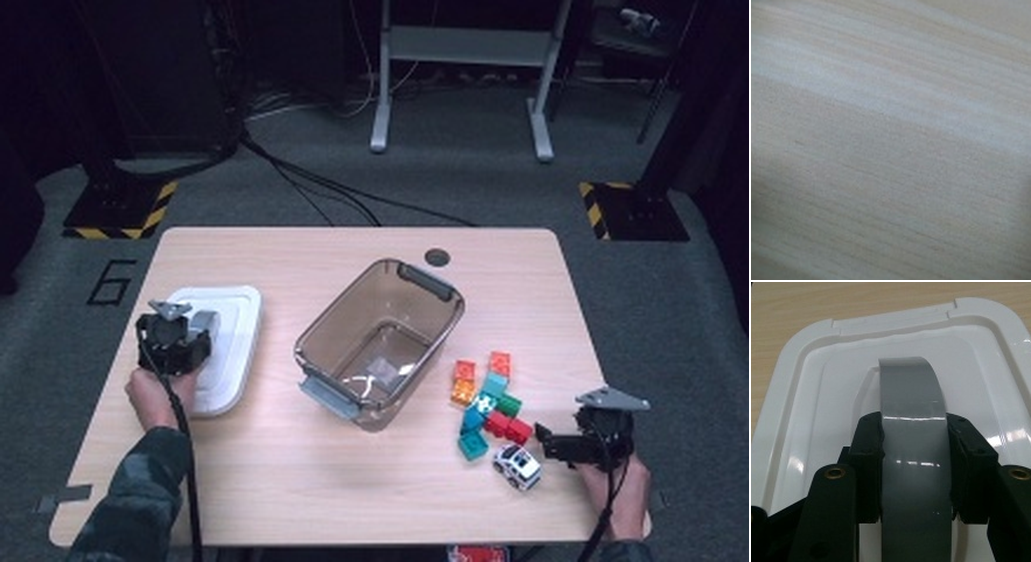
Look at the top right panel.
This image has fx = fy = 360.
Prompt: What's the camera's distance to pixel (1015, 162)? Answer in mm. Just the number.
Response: 107

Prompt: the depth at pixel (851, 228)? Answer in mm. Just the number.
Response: 96

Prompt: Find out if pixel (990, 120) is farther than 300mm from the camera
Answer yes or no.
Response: no

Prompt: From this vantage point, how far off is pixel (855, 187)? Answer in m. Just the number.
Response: 0.101

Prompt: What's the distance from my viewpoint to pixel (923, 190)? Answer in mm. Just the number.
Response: 102

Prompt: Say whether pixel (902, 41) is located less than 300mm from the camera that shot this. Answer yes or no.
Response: yes

